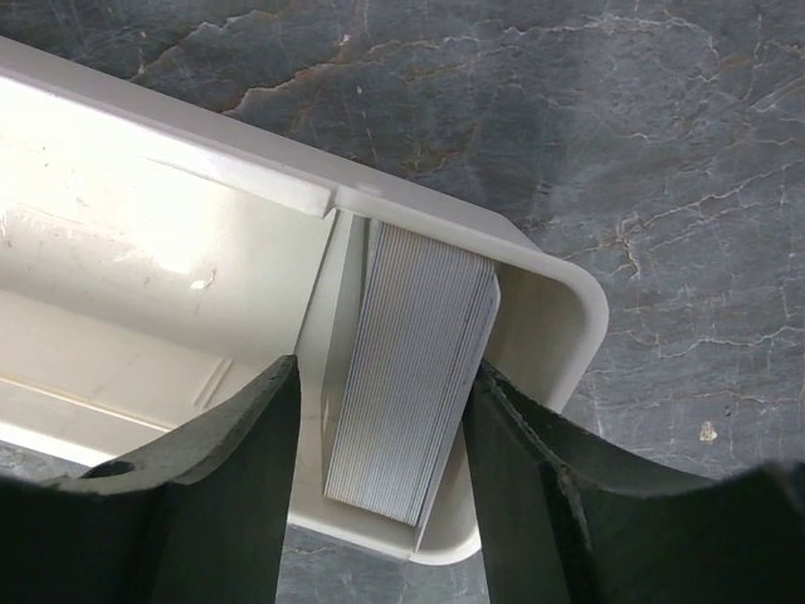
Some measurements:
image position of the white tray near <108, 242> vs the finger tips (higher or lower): higher
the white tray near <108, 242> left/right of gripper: left
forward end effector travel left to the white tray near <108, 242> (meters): 0.051
